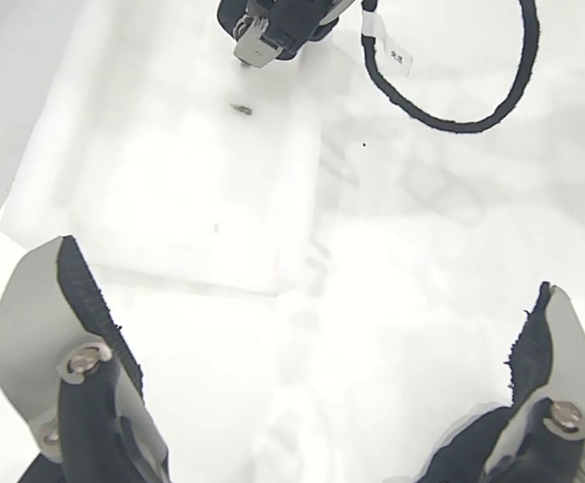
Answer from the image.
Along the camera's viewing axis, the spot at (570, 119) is 38.2 cm out.
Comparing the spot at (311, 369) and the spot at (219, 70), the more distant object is the spot at (219, 70).
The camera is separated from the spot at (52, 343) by 8.5 cm.
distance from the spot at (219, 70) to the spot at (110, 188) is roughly 12.8 cm
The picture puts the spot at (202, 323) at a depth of 26.9 cm.
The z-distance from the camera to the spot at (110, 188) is 27.6 cm.
